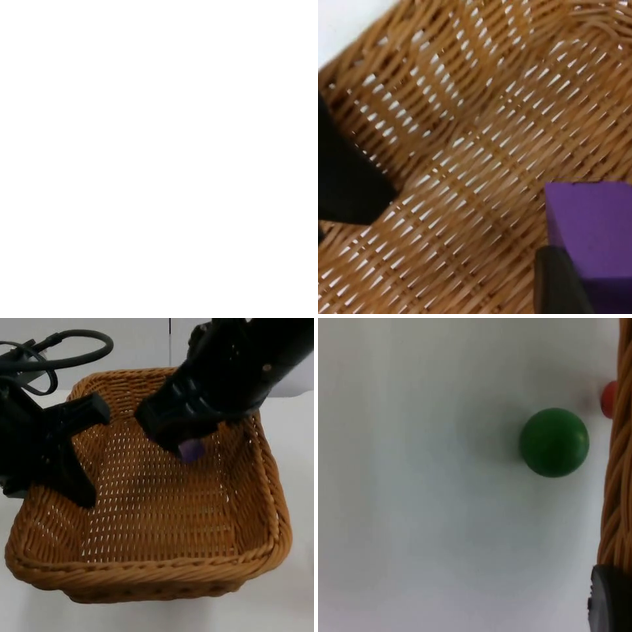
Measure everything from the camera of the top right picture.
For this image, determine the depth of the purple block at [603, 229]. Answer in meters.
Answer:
0.123 m.
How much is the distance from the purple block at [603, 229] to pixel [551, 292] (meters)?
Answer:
0.044 m.
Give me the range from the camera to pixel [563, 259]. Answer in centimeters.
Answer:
10.4 cm.
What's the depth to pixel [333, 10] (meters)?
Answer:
0.370 m.
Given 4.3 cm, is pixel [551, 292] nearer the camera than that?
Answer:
No.
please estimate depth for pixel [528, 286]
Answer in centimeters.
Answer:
19.8 cm.
